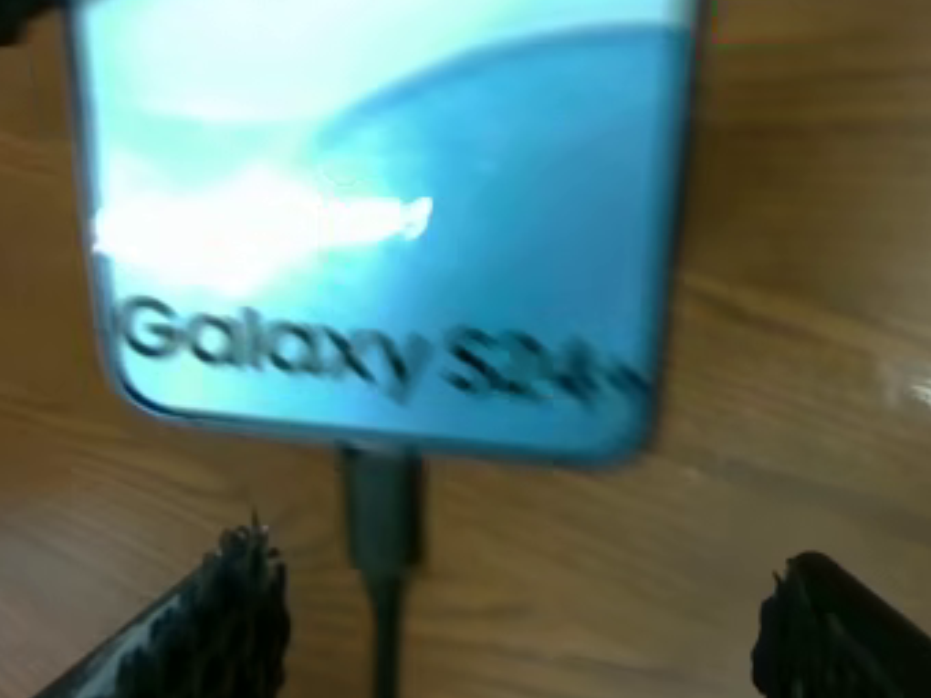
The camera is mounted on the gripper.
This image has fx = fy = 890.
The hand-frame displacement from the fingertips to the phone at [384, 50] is 1.9 cm to the left, 5.1 cm up and 3.3 cm forward.
